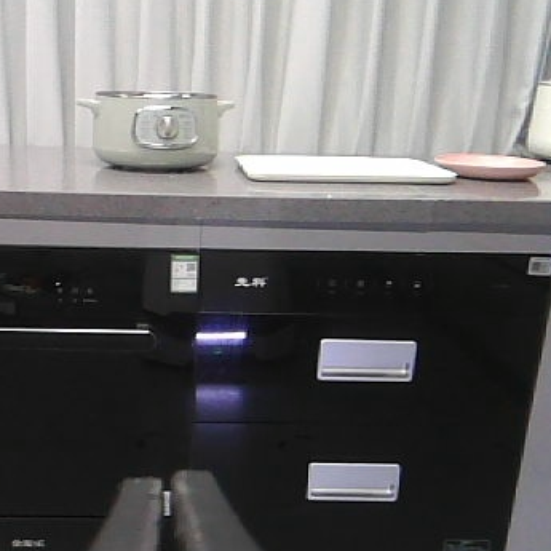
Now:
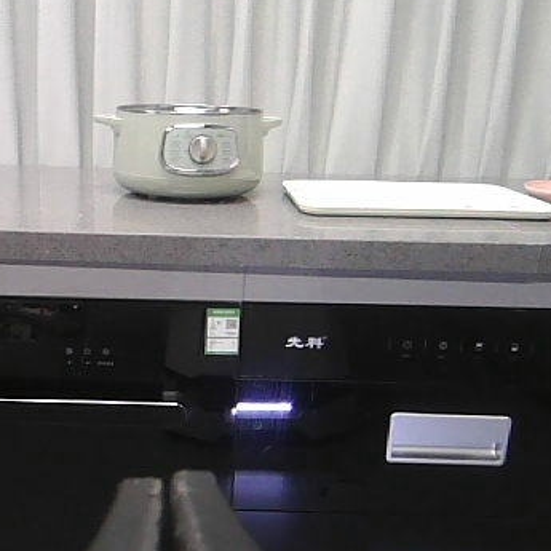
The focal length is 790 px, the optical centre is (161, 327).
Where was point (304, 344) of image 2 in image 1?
[250, 283]
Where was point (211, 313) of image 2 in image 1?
[175, 258]
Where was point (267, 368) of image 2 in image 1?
[221, 303]
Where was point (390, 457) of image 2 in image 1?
[321, 376]
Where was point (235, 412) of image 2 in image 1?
[198, 340]
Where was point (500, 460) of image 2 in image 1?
[409, 378]
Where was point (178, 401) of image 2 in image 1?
[149, 329]
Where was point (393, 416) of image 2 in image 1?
[322, 341]
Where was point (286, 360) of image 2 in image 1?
[236, 297]
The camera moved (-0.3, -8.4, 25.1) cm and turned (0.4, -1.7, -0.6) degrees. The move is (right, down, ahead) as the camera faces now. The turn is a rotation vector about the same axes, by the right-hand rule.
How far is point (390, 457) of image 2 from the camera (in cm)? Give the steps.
Same point in image 1: (321, 376)
Lens distortion: small
With the camera's turn undone = (321, 376) rotated by (-0.4, 1.7, 0.6) degrees = (345, 384)
Shift in y = 384 − 457 = -73 px
Pixels from centre = 384 − 327 = 57 px
Depth = (focal length × move down − pixels from centre × move ahead) ÷ shift = (790 × (-8.4) − 57 × 25.1) ÷ (-73) = (-6636 − 1430.7) ÷ (-73) = -8066.7 ÷ (-73) = 110.5 cm
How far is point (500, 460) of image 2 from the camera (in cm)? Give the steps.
Same point in image 1: (409, 378)
Lens distortion: small
With the camera's turn undone = (409, 378) rotated by (-0.4, 1.7, 0.6) degrees = (435, 387)
Shift in y = 387 − 460 = -73 px
Pixels from centre = 387 − 327 = 60 px
Depth = (focal length × move down − pixels from centre × move ahead) ÷ shift = (790 × (-8.4) − 60 × 25.1) ÷ (-73) = (-6636 − 1506) ÷ (-73) = -8142 ÷ (-73) = 111.5 cm
